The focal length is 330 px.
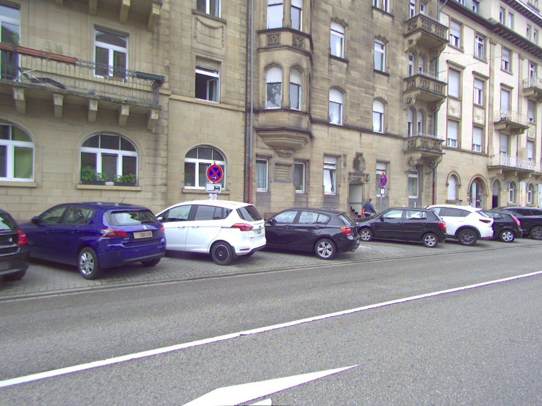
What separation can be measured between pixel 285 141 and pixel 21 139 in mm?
10355

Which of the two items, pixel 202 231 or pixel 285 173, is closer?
pixel 202 231

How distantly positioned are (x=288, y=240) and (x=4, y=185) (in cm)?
912

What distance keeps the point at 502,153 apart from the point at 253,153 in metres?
25.5

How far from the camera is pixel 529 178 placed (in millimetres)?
32314

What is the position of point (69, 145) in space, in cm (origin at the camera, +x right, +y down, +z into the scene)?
(-696, -189, 1126)

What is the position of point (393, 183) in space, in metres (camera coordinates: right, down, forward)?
(7.76, -1.17, 21.48)

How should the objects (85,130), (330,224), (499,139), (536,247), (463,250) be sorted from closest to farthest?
1. (330,224)
2. (85,130)
3. (463,250)
4. (536,247)
5. (499,139)

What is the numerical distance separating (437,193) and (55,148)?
23.2m

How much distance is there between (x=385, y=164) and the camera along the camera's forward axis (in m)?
21.2

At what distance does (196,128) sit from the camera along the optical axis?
1422cm

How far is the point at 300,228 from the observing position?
10.2 m

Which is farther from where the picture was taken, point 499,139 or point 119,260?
point 499,139

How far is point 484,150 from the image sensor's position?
2775 cm

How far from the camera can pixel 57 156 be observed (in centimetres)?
1110

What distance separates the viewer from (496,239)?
16.4 meters

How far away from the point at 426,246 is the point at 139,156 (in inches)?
453

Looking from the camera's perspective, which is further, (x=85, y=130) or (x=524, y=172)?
(x=524, y=172)

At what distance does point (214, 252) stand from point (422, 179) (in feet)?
62.4

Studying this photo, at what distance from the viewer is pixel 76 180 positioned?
11.4 meters

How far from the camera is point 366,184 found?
20.2 meters

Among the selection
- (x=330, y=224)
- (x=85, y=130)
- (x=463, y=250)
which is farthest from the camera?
(x=463, y=250)

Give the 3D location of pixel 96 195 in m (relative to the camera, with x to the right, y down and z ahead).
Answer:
(-6.25, -0.27, 11.73)
